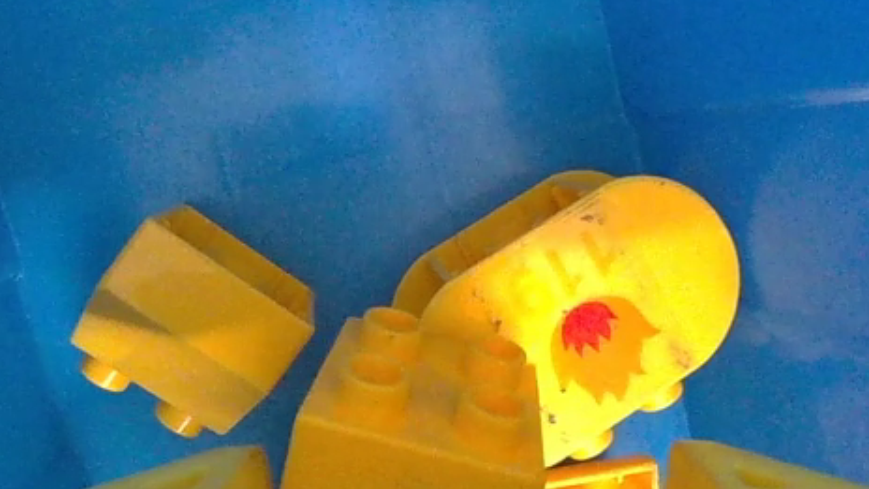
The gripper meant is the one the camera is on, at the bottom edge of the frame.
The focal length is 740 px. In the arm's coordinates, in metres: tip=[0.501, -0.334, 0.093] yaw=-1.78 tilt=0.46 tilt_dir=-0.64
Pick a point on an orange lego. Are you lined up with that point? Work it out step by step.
Orange lego: pixel (414, 478)
Where the gripper would land: (465, 485)
Error right in the picture ≈ -0.007 m
Error up in the picture ≈ 0.003 m
Picture right, in the arm's axes = (cos(yaw), sin(yaw)) = (cos(-1.78), sin(-1.78)) = (-0.208, -0.978)
Picture up, in the arm's axes = (-sin(yaw), cos(yaw)) = (0.978, -0.208)
Move = error right × picture right + error up × picture up = -0.007 × (-0.208, -0.978) + 0.003 × (0.978, -0.208) = (0.004, 0.006) m
Target = tip + move = (0.501, -0.334) + (0.004, 0.006) = (0.505, -0.328) m
Distance to move = √(0.004² + 0.006²) = 0.007 m
Lined up (within 0.02 m)? 0.007 < 0.02, so yes
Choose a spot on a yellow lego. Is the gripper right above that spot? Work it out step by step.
Yellow lego: pixel (193, 319)
Where the gripper would land: (465, 485)
Error right in the picture ≈ -0.037 m
Error up in the picture ≈ 0.018 m
Picture right, in the arm's axes = (cos(yaw), sin(yaw)) = (cos(-1.78), sin(-1.78)) = (-0.208, -0.978)
Picture up, in the arm's axes = (-sin(yaw), cos(yaw)) = (0.978, -0.208)
Move = error right × picture right + error up × picture up = -0.037 × (-0.208, -0.978) + 0.018 × (0.978, -0.208) = (0.025, 0.032) m
Target = tip + move = (0.501, -0.334) + (0.025, 0.032) = (0.526, -0.302) m
Distance to move = √(0.025² + 0.032²) = 0.041 m
Lined up (within 0.02 m)? 0.041 ≥ 0.02, so no
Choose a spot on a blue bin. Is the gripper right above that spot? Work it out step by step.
Blue bin: pixel (326, 2)
Where the gripper would land: (465, 485)
Error right in the picture ≈ -0.016 m
Error up in the picture ≈ 0.074 m
Picture right, in the arm's axes = (cos(yaw), sin(yaw)) = (cos(-1.78), sin(-1.78)) = (-0.208, -0.978)
Picture up, in the arm's axes = (-sin(yaw), cos(yaw)) = (0.978, -0.208)
Move = error right × picture right + error up × picture up = -0.016 × (-0.208, -0.978) + 0.074 × (0.978, -0.208) = (0.076, 0.000) m
Target = tip + move = (0.501, -0.334) + (0.076, 0.000) = (0.577, -0.334) m
Distance to move = √(0.076² + 0.000²) = 0.076 m
Lined up (within 0.02 m)? 0.076 ≥ 0.02, so no
